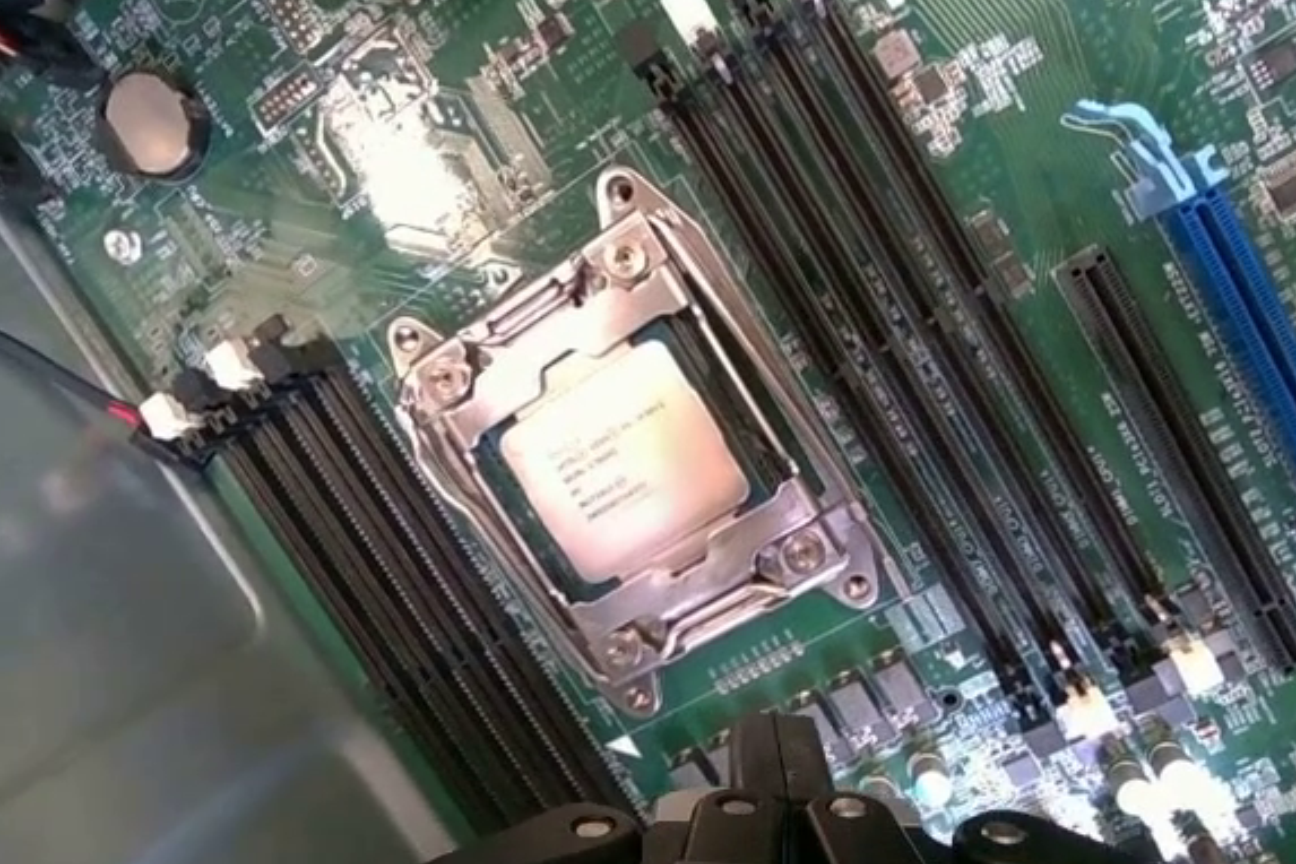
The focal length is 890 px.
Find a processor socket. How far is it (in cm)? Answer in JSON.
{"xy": [618, 424], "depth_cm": 18.3}
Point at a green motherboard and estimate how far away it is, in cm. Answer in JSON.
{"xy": [421, 118], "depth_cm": 18.3}
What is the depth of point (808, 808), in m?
0.113
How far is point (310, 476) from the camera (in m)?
0.201
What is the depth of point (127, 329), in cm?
20.5
